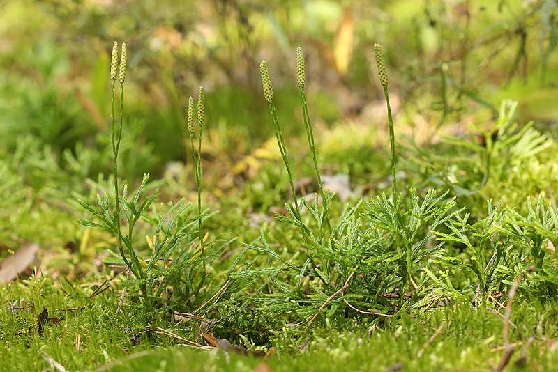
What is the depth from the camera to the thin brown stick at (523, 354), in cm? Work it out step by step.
Edges: (542, 318), (516, 366)
Real size across the line of sight ≈ 2.7 cm
Size in pixels = √((542 − 516)² + (366 − 318)²) = 55 px
Focal length ≈ 1440 px
Distance from the camera = focal length × real size / size in pixels = 1440 × 2.7 / 55 = 70.7 cm
